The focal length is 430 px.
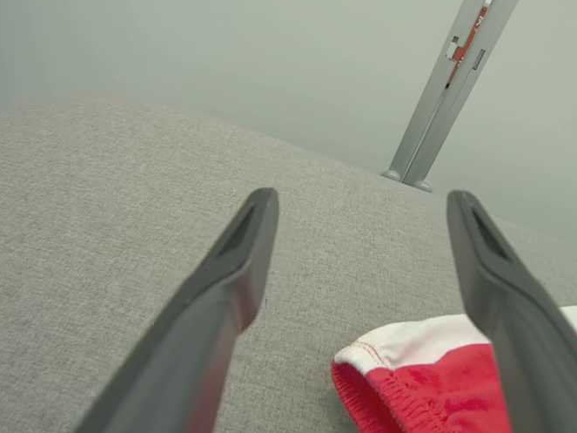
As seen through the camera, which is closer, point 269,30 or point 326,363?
point 326,363

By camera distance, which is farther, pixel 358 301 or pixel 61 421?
pixel 358 301

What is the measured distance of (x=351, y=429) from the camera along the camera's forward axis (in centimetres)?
22.1

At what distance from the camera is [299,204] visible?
14.38 inches

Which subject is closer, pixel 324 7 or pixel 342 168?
pixel 342 168

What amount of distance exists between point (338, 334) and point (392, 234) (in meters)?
0.129

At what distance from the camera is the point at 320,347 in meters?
0.254

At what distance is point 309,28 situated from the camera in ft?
2.222

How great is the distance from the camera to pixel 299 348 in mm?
251

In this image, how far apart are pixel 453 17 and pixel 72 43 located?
66.3 cm

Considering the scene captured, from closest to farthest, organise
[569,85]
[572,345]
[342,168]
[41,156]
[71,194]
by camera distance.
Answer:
[572,345] → [71,194] → [41,156] → [342,168] → [569,85]

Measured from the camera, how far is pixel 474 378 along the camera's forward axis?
8.63 inches

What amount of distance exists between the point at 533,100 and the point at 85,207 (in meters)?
0.683

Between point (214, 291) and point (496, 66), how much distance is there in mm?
718

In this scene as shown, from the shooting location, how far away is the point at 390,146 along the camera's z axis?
2.488 ft

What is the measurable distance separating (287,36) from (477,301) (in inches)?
27.12

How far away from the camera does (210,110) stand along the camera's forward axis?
0.792 meters

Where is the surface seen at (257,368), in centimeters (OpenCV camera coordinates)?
(-1.5, 8.0, 23.5)

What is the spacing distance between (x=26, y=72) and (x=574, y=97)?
0.991m

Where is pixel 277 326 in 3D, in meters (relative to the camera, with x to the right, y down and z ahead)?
(-0.005, 0.064, 0.259)

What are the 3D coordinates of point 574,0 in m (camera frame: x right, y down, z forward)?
(0.439, -0.332, 0.566)

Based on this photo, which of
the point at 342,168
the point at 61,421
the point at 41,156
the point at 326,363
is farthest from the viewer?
the point at 342,168

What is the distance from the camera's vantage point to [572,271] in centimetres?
40.1
